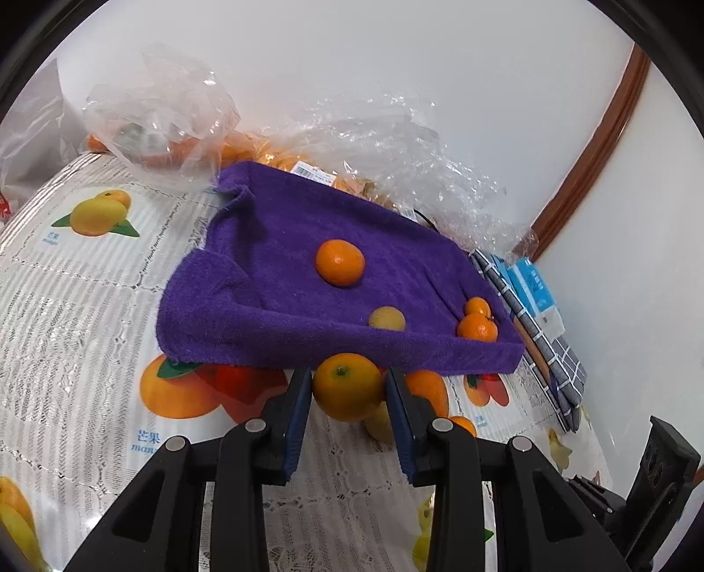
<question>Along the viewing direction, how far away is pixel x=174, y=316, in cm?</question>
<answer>10.8 cm.</answer>
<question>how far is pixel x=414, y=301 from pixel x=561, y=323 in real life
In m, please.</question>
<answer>0.325 m.</answer>
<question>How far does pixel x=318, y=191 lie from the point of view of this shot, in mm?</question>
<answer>287 mm.</answer>
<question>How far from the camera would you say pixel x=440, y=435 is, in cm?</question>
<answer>7.1 cm.</answer>
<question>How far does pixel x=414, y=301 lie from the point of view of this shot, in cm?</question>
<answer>27.1 cm.</answer>
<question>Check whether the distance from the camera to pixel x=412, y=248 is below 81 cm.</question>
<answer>Yep.</answer>
